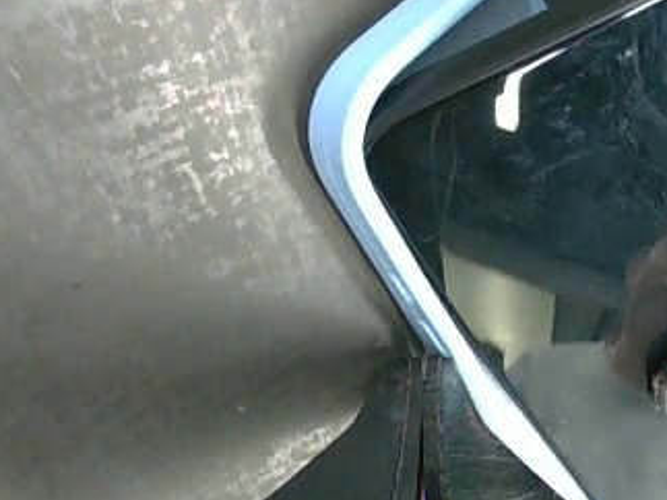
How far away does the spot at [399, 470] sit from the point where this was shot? 0.092 metres
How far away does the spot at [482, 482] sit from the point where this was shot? 0.086 metres
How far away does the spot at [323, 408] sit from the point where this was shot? 0.141 metres
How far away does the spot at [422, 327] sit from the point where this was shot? 0.139 metres
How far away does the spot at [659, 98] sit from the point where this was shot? 0.110 metres
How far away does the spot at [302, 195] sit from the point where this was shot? 0.125 metres
